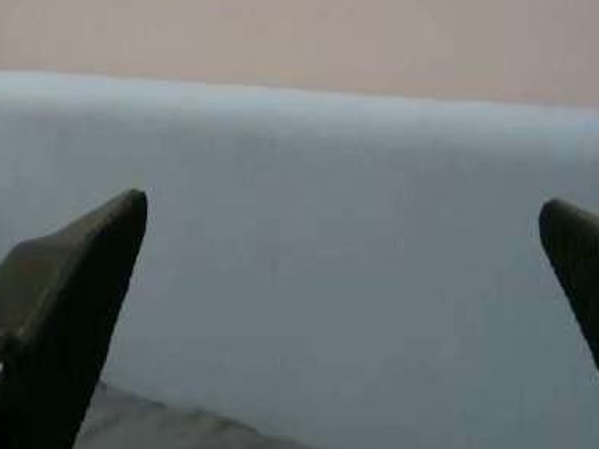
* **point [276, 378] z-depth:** 738 mm
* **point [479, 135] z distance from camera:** 609 mm
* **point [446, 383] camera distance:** 649 mm
